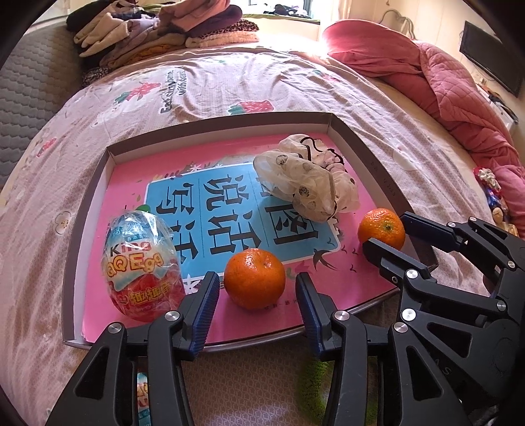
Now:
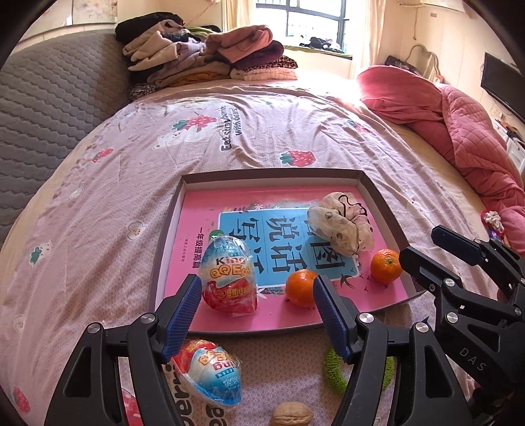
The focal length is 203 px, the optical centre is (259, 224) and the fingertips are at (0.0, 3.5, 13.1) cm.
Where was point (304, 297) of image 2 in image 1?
[251, 295]
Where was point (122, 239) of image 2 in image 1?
[50, 235]
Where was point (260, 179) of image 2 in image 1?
[198, 134]
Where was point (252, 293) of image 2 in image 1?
[171, 293]
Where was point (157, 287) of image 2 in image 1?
[74, 292]
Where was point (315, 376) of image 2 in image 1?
[285, 404]
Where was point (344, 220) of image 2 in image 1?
[307, 164]
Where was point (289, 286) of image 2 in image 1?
[227, 279]
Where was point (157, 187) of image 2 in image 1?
[85, 167]
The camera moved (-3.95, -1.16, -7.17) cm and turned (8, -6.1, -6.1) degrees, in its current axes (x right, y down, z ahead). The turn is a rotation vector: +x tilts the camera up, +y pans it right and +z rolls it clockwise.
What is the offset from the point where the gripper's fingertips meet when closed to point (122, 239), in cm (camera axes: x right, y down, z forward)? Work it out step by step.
In image 1: (50, 235)
Lens distortion: too large to triangulate
Estimated depth ≈ 24.0 cm
Right of the camera ≈ -19.3 cm
Down from the camera ≈ 2.1 cm
From the fingertips = (right, down, depth) - fingertips = (-19.3, 2.1, 24.0) - (0.0, 3.5, 13.1) = (-19.3, -1.4, 10.9) cm
Between the fingers? no
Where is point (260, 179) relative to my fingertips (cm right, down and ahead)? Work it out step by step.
In image 1: (198, 134)
Lens distortion: too large to triangulate
Estimated depth ≈ 30.9 cm
Right of the camera ≈ 0.1 cm
Down from the camera ≈ -7.1 cm
From the fingertips = (right, down, depth) - fingertips = (0.1, -7.1, 30.9) - (0.0, 3.5, 13.1) = (0.1, -10.6, 17.8) cm
Between the fingers? no
